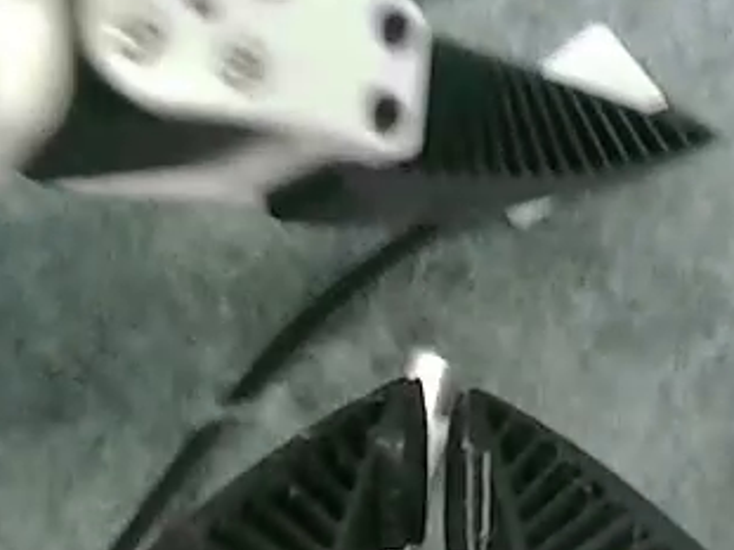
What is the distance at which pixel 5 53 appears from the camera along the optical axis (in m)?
0.104

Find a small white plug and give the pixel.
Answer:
[428, 378]

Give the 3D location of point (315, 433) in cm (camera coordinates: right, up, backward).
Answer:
(-0.6, -1.8, -12.3)

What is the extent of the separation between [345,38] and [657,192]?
0.581 feet

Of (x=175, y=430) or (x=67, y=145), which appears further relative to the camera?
(x=175, y=430)

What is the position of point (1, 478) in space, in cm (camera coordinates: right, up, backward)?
(-8.3, -4.6, -26.1)

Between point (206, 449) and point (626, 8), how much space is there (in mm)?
161

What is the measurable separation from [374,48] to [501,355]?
0.157m

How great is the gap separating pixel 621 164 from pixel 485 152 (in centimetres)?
2.5

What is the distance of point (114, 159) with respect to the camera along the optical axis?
0.117m

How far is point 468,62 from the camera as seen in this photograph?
13.6 cm

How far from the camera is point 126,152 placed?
117 millimetres

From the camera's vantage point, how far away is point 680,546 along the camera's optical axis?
3.93 inches

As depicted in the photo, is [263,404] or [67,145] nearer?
[67,145]

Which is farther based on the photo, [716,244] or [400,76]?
[716,244]

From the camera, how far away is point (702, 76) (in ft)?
0.935

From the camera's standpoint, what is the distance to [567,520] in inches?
4.21

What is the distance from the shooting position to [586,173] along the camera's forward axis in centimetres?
14.6
